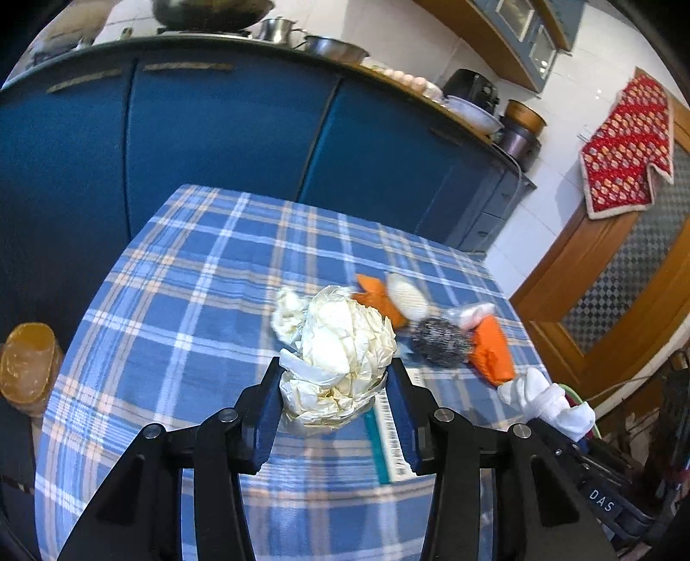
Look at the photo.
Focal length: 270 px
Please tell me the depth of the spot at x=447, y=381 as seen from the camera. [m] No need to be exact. 0.24 meters
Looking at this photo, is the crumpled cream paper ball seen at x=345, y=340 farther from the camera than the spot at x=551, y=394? no
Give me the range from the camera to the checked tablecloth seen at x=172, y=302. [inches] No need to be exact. 8 inches
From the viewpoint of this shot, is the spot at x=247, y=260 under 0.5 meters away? yes
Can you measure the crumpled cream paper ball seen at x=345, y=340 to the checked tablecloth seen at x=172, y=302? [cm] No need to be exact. 18 centimeters
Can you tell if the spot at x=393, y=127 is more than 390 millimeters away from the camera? yes
